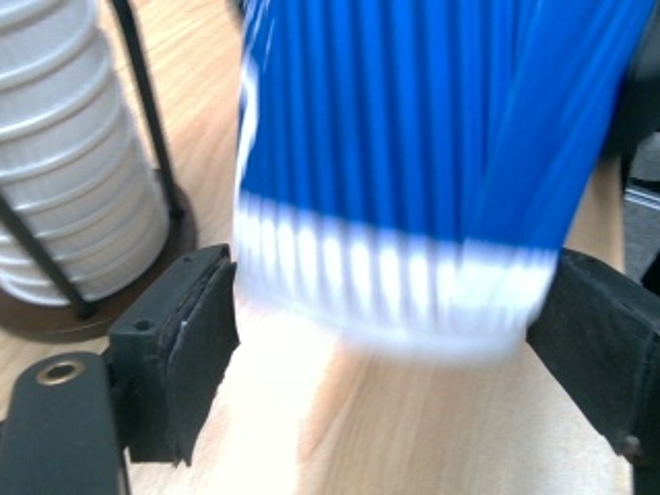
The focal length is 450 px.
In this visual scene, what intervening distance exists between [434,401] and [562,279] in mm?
125

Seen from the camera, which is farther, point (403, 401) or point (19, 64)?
point (403, 401)

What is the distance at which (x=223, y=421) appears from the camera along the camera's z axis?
0.183 m

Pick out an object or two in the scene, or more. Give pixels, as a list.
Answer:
- blurred cup [413, 155]

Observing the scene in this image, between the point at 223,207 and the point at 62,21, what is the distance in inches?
5.26

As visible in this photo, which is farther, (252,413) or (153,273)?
(153,273)

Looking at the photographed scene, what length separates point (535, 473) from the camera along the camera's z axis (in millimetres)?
177

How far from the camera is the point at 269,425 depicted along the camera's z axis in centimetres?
18.3

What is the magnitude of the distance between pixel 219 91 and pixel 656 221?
1.221 metres

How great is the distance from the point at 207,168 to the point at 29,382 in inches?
8.59

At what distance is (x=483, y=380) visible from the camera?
0.200 m

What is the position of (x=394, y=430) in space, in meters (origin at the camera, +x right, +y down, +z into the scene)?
(0.027, 0.076, 0.185)

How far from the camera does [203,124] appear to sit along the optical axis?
0.294 meters

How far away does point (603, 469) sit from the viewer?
7.05 inches

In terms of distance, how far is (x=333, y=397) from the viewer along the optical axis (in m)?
0.191

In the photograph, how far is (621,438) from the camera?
0.070 meters

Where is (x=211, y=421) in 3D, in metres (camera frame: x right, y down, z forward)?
(-0.048, 0.071, 0.182)

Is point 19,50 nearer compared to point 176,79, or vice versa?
point 19,50
